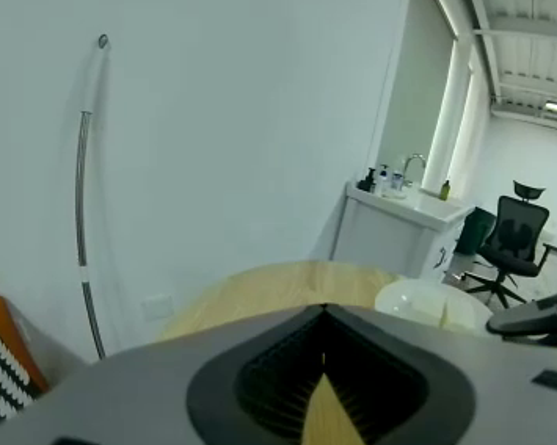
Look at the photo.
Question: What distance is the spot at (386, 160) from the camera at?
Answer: around 4.8 ft

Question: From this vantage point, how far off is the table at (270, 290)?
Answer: around 1.5 ft

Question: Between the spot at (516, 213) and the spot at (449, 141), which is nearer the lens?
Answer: the spot at (516, 213)

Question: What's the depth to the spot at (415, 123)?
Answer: around 5.2 ft

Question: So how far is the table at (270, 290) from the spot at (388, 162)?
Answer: around 4.6 ft

